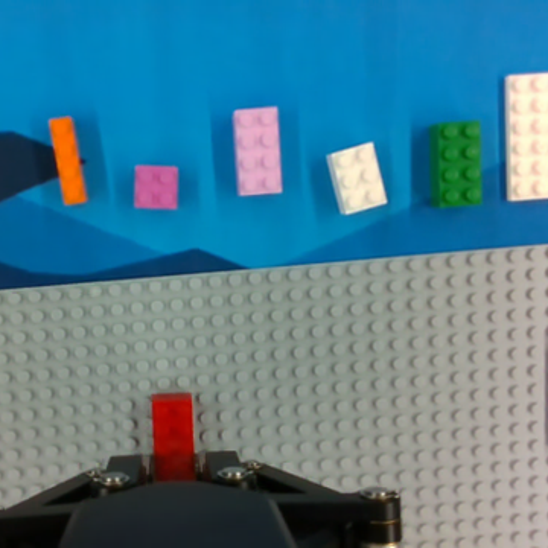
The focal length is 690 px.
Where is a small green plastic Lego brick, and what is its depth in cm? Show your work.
Position in the image: (457, 172)
Edge pixels: (455, 122), (457, 206)
Size in the image = sqrt((457 - 455)^2 + (206 - 122)^2) = 84 px
Actual size: about 3.2 cm
Depth = focal length * actual size / size in the image = 690 * 3.2 / 84 = 26.3 cm
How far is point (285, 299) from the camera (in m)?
0.28
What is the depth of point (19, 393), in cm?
28.1
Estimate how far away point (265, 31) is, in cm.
26.6
